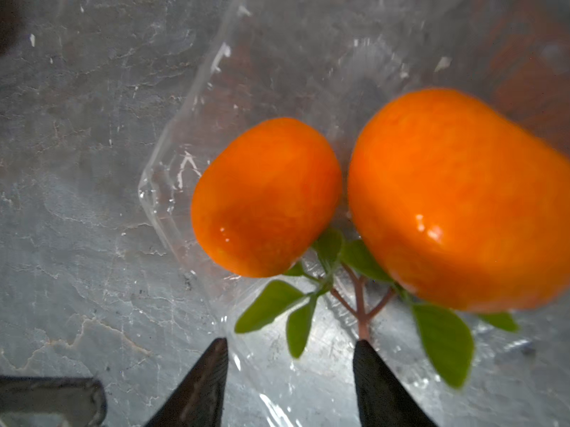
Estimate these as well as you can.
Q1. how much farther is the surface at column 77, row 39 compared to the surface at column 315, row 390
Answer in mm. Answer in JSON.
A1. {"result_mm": 56}

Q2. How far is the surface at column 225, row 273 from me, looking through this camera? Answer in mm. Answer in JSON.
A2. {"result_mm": 156}

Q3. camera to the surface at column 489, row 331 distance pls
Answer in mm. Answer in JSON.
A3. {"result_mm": 105}

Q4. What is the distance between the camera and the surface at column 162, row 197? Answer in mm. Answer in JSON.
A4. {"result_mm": 172}

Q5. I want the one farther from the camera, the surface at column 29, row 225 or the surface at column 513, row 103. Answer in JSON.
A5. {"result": "surface at column 29, row 225"}

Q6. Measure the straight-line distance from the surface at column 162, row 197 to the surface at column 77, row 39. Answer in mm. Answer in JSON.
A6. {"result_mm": 141}

